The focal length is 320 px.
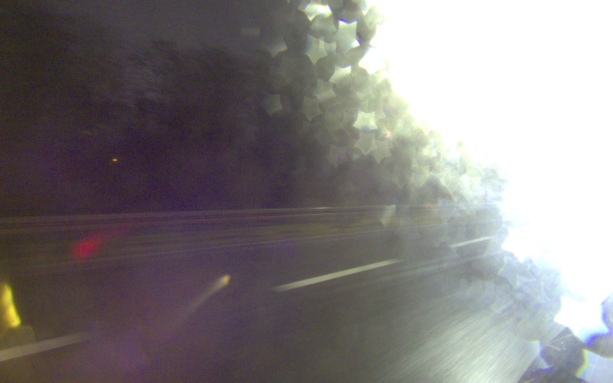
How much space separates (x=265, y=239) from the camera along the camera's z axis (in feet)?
28.4

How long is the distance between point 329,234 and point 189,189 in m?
8.83

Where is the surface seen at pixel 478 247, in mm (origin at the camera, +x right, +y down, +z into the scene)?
(4602, 1454, 8630)

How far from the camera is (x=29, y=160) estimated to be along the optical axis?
1133 centimetres

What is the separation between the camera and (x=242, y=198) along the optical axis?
18.0 m

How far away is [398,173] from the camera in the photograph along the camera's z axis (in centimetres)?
3128

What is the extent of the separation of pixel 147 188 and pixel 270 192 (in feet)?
20.5

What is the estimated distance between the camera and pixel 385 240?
9.64 m

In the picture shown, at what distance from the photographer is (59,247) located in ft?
22.8

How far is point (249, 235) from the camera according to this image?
29.6 feet

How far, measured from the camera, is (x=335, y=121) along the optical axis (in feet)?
44.8

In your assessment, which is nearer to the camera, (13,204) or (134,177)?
(13,204)

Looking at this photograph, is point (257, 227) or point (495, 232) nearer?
point (257, 227)

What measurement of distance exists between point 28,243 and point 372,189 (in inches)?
1003

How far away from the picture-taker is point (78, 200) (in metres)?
12.5

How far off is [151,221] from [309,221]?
22.5 ft

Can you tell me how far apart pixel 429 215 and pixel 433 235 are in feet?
19.6

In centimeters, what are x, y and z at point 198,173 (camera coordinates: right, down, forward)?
(-578, -95, 1694)

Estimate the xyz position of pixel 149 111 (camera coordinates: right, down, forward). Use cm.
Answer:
(-819, -401, 1641)

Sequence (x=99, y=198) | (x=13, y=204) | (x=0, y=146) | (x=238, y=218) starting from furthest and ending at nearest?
(x=99, y=198), (x=13, y=204), (x=0, y=146), (x=238, y=218)

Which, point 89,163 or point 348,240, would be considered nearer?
point 348,240

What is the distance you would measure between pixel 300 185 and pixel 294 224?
1023cm

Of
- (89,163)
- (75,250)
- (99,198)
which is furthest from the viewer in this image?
(89,163)
